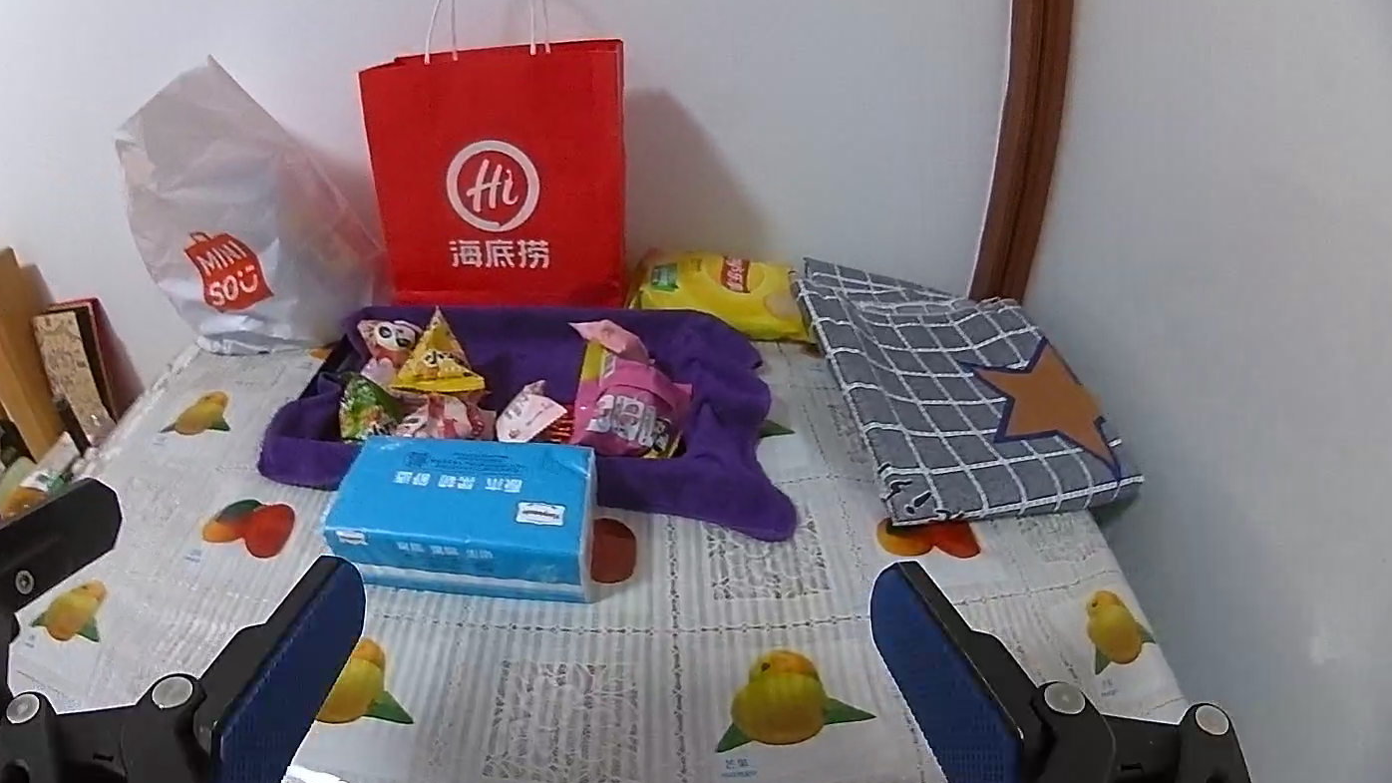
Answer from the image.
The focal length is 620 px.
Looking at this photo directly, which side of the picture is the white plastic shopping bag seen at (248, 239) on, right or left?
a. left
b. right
a.
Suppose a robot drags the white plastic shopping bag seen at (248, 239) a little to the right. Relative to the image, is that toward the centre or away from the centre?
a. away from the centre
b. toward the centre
b.
